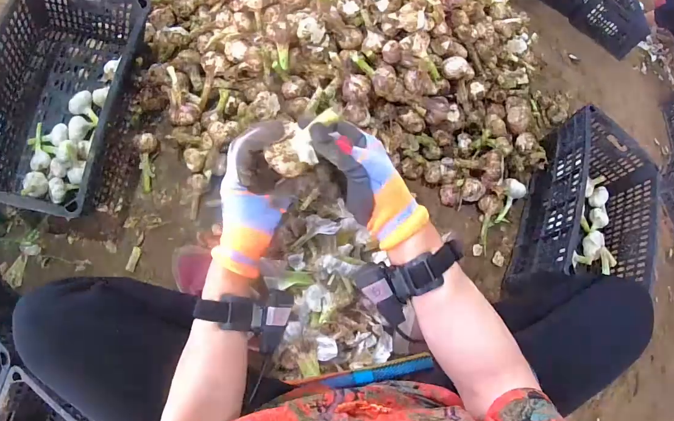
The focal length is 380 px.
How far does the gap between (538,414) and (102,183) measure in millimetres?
868

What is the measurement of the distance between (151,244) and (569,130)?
1000 millimetres

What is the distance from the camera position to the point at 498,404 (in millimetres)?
278

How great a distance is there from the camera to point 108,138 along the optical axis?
730 millimetres

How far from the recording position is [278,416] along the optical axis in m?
0.274

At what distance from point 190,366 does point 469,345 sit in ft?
0.902

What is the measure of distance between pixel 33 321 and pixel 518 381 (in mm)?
500

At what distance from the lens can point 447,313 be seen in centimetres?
34.8

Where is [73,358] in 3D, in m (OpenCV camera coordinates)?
(-0.274, 0.152, 0.299)

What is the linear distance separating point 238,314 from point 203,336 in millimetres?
43

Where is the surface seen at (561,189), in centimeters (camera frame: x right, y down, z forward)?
(51.0, -5.7, 74.1)

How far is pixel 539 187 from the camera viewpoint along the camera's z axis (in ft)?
2.772

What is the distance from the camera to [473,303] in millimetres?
338

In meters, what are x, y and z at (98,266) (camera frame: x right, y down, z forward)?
(-0.500, 0.112, 0.668)

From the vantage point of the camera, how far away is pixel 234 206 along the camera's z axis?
1.222 ft

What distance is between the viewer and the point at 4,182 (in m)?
0.559

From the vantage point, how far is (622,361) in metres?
0.474
